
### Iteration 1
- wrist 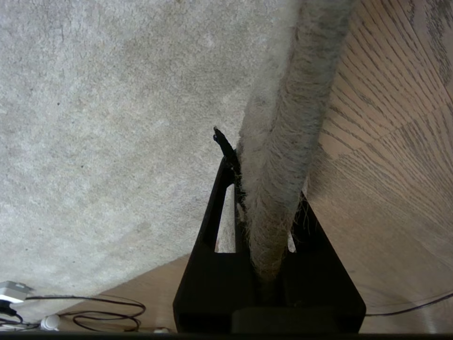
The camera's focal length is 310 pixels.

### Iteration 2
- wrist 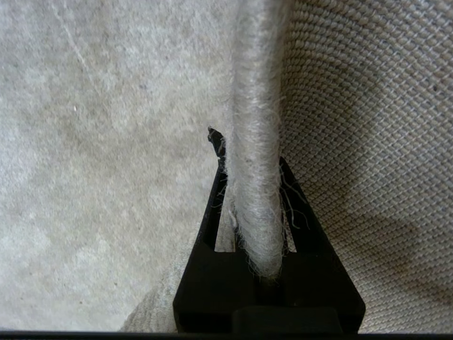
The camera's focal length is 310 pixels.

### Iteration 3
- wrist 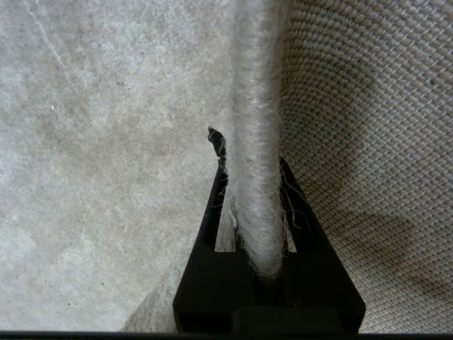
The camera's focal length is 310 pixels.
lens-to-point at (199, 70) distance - 22.4 centimetres
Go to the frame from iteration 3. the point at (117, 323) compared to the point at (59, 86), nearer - the point at (59, 86)
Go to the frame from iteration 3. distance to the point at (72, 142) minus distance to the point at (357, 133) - 13.7 centimetres
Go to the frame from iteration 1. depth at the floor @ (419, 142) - 34.6 centimetres
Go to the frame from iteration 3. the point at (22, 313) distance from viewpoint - 51.4 centimetres
